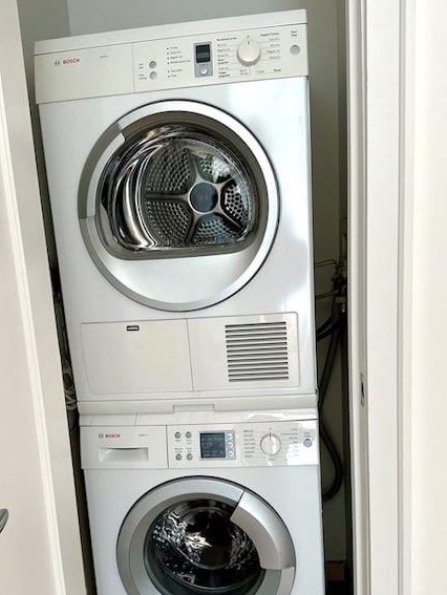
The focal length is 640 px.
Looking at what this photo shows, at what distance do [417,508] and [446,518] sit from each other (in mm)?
65

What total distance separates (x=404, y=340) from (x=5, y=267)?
76 centimetres

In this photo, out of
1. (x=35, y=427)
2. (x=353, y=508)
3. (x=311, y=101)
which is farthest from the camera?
(x=311, y=101)

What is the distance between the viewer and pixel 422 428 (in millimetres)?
1300

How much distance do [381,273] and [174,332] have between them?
20.5 inches

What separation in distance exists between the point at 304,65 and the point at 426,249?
1.62 ft

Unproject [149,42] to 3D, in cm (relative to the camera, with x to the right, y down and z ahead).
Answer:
(-17, -56, 146)

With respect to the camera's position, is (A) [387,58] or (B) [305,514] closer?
(A) [387,58]

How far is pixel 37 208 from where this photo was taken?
1243mm

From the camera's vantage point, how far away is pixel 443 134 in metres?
1.23

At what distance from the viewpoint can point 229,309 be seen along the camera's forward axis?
1512 mm

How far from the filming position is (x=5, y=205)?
109cm

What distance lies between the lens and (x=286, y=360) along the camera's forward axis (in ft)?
5.03

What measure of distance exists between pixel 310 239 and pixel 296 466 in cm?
54

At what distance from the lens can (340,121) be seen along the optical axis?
1.99 metres

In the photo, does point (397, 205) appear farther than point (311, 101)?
No

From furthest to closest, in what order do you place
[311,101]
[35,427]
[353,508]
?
[311,101]
[353,508]
[35,427]

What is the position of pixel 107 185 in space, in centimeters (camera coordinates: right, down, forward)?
(-28, -27, 156)

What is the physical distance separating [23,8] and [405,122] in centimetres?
105

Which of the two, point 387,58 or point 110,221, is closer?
point 387,58

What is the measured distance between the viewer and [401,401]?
1.27 meters

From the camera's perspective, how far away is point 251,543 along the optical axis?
5.55 ft

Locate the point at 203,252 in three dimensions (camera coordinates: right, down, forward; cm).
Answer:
(-5, -11, 153)
